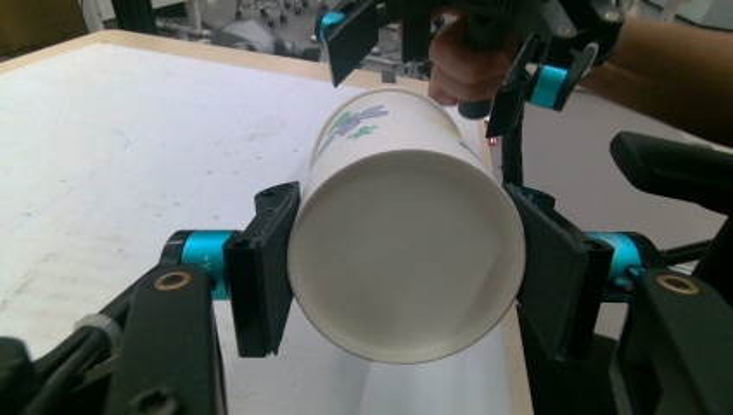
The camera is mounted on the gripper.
Is point (222, 89) less than 0.17 m out from the lens? Write 1 for yes and 0 for no.
=> 0
Is point (154, 215) less than 0.1 m out from the lens? Write 1 for yes and 0 for no.
=> 0
Is point (230, 95) less than 0.2 m out from the lens? Write 1 for yes and 0 for no.
=> 0
Is point (685, 256) less than 0.4 m out from the lens? Write 1 for yes and 0 for no.
=> 0
